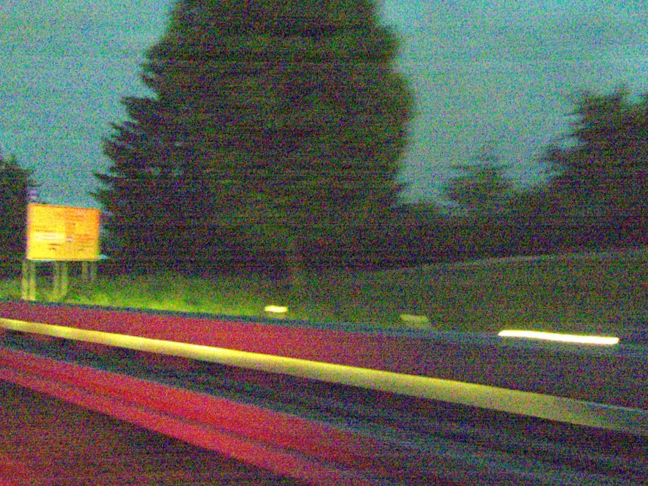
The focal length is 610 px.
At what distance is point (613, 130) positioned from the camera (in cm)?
3728

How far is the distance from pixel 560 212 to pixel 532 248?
1.88 metres

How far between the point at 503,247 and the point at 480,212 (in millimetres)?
1839

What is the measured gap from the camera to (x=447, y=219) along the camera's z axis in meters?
27.8

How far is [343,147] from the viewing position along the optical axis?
22.8 meters

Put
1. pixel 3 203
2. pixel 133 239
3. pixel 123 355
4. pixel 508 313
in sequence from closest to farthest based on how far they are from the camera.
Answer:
pixel 123 355 → pixel 508 313 → pixel 133 239 → pixel 3 203

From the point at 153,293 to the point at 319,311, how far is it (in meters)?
12.5

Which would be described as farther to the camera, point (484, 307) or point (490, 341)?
point (484, 307)

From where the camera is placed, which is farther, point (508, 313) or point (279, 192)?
point (279, 192)

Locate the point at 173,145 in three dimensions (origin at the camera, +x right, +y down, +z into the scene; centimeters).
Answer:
(-1088, -691, 4586)

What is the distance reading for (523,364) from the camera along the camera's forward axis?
11.2 meters

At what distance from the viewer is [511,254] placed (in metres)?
24.8

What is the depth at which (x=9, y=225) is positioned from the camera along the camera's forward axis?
65294mm

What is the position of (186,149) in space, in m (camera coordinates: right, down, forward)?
(-10.24, -6.82, 47.23)

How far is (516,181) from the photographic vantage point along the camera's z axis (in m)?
26.5

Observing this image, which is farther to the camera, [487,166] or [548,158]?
[548,158]

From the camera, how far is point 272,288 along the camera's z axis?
88.6 feet

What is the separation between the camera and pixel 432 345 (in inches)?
595

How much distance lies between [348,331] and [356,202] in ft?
15.6

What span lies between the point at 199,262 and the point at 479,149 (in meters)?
21.4

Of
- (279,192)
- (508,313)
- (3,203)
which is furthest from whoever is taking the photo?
(3,203)

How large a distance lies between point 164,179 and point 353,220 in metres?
22.4

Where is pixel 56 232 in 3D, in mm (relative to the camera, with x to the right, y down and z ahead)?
(-16264, -565, 39037)
